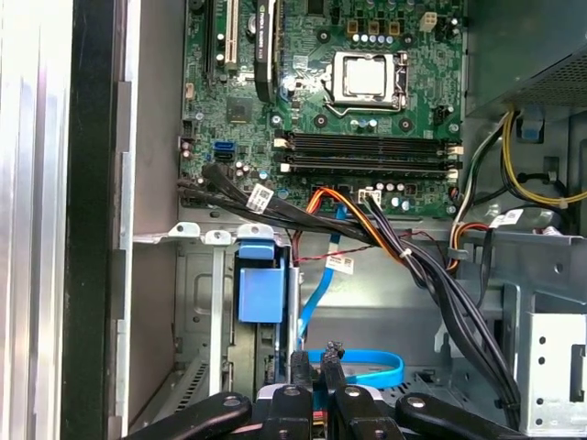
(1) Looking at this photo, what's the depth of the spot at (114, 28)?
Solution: Measured from the camera, the spot at (114, 28) is 6.2 in away.
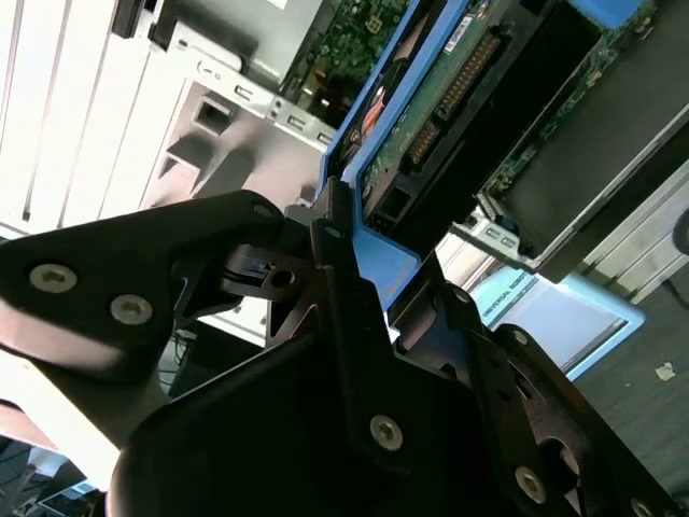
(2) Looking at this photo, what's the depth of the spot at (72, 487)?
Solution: Measured from the camera, the spot at (72, 487) is 69.3 in away.
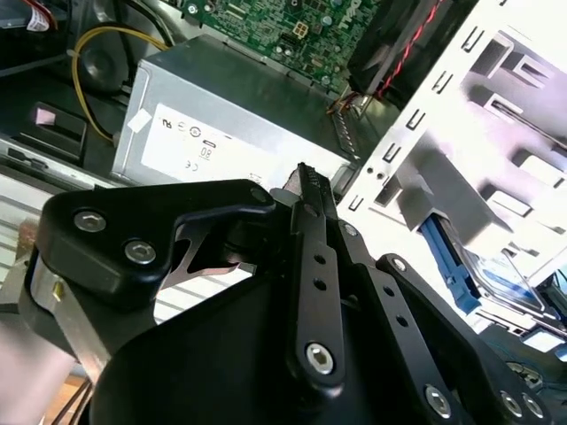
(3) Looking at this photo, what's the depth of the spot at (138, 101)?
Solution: Measured from the camera, the spot at (138, 101) is 7.9 in away.
